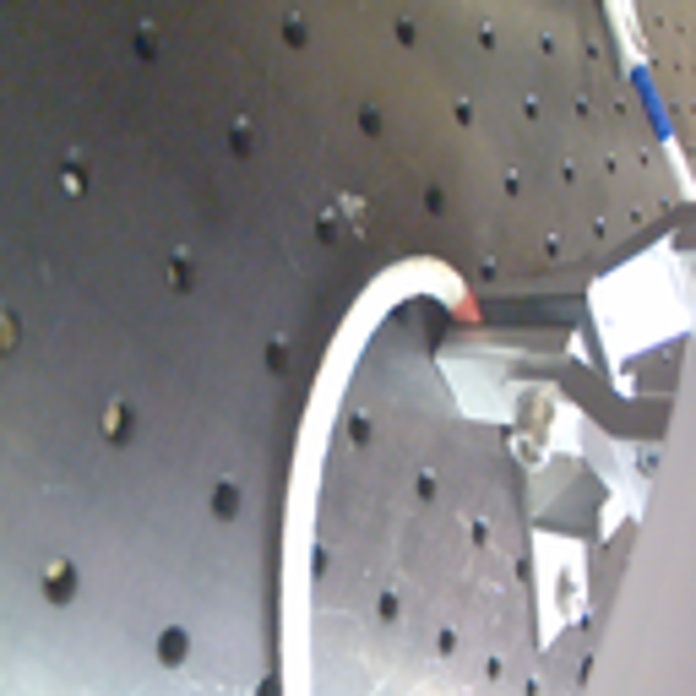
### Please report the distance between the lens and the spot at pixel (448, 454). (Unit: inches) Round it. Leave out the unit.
6

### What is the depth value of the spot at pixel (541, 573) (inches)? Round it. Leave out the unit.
7

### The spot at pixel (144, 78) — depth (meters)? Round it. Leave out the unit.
0.10

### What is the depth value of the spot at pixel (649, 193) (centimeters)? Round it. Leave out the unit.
23

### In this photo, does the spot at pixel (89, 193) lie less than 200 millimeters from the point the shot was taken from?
yes

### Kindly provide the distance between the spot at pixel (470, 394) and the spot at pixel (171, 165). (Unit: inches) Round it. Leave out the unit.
3

